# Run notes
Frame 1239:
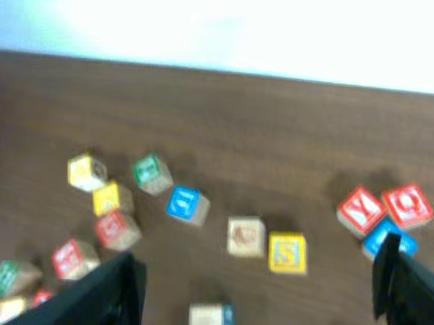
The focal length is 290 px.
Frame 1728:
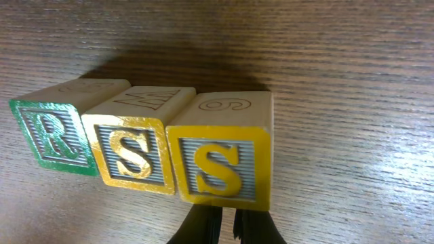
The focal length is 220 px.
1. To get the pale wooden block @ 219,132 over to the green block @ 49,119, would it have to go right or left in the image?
Left
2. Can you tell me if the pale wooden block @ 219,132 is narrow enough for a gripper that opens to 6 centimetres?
Yes
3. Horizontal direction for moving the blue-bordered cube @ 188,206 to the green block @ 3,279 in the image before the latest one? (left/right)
Left
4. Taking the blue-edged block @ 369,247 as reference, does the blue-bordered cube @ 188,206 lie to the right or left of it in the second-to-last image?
Left
